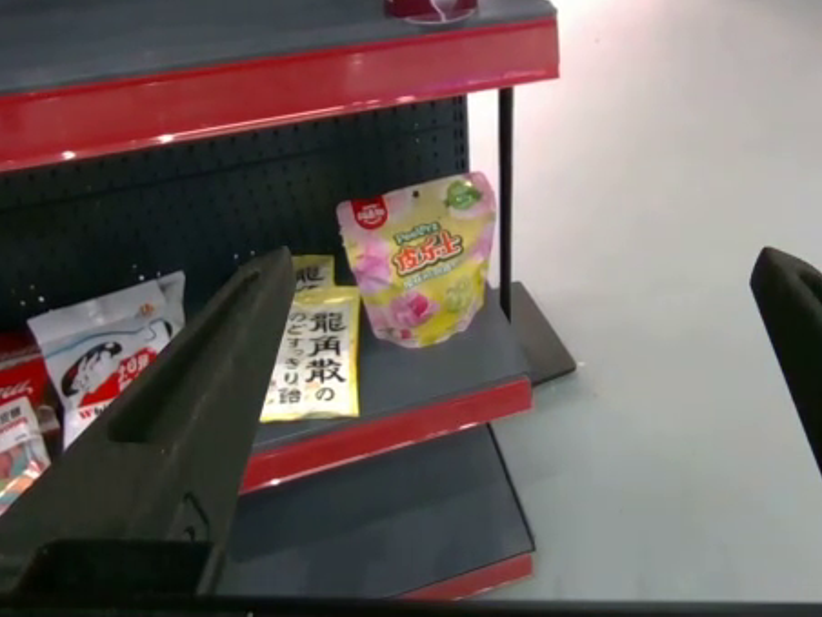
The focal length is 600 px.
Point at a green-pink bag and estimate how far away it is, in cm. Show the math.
Pixel: (422, 262)
Edge pixels: (355, 281), (492, 247)
Size in pixels = √((492 − 355)² + (281 − 247)²) = 141 px
Physical size ≈ 16.5 cm
Distance = focal length × physical size / size in pixels = 600 × 16.5 / 141 = 70.2 cm
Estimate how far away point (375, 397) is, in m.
0.696
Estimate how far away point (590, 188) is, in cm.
182.5
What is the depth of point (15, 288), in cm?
75.1
